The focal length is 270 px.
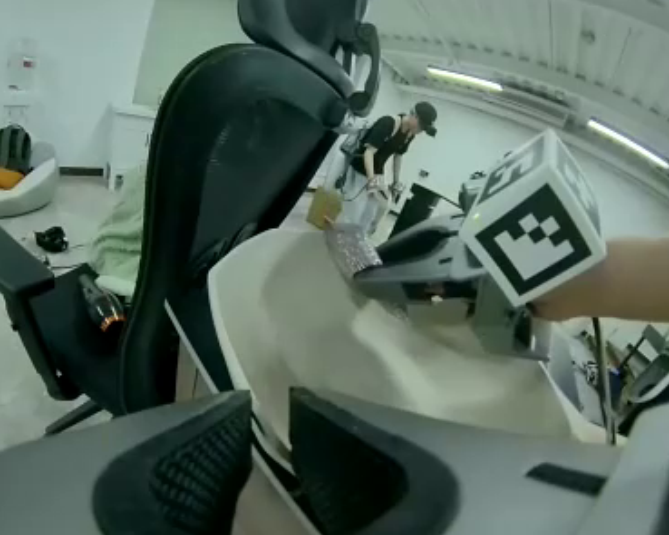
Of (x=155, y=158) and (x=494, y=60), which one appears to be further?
(x=494, y=60)

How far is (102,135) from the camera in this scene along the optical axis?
194.4 cm

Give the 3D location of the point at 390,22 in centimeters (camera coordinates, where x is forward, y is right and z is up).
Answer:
(308.0, 96.0, 335.4)

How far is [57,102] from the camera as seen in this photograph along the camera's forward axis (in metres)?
1.414

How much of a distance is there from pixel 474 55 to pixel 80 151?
491.2 centimetres

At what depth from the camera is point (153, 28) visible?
1.780 meters

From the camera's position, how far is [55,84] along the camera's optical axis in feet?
4.321

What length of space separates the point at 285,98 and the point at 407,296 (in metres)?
0.204

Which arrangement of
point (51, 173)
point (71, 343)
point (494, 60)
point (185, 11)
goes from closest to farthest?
point (71, 343) → point (51, 173) → point (185, 11) → point (494, 60)

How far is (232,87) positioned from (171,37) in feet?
10.847

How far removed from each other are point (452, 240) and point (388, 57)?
5265 mm

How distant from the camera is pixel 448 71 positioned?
3629mm

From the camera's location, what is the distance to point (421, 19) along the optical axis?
274.8 cm

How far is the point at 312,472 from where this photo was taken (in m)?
0.101

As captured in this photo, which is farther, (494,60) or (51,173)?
(494,60)

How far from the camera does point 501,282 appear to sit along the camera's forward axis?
0.159 meters

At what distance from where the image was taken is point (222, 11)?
86.69 inches

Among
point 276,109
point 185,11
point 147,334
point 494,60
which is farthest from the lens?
point 494,60

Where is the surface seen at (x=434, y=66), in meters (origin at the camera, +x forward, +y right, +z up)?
(3.708, 1.698, 3.078)

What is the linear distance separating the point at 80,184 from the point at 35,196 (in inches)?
30.48

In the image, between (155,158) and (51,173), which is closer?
(155,158)

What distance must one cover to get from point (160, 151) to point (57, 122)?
3.008 metres

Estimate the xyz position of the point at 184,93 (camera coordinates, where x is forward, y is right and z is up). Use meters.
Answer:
(0.139, -0.092, 0.114)
